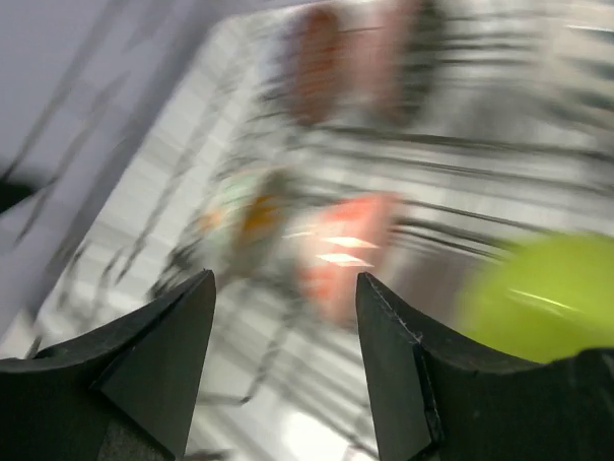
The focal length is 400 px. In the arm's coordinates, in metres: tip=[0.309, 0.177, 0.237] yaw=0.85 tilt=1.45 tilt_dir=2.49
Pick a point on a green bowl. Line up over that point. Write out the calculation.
Green bowl: pixel (543, 294)
Spot straight below the gripper: (445, 383)
Gap right in the picture ~ 0.082 m
Gap up in the picture ~ 0.014 m
Picture right, in the arm's axes = (cos(yaw), sin(yaw)) = (cos(0.85), sin(0.85)) = (0.660, 0.751)
Picture up, in the arm's axes = (-sin(yaw), cos(yaw)) = (-0.751, 0.660)
Move = gap right * picture right + gap up * picture up = 0.082 * (0.660, 0.751) + 0.014 * (-0.751, 0.660) = (0.044, 0.071) m
New position = tip + move = (0.309, 0.177) + (0.044, 0.071) = (0.353, 0.248) m
Distance to move = sqrt(0.044**2 + 0.071**2) = 0.084 m
Lined up already (within 0.02 m)? 0.084 >= 0.02, so no
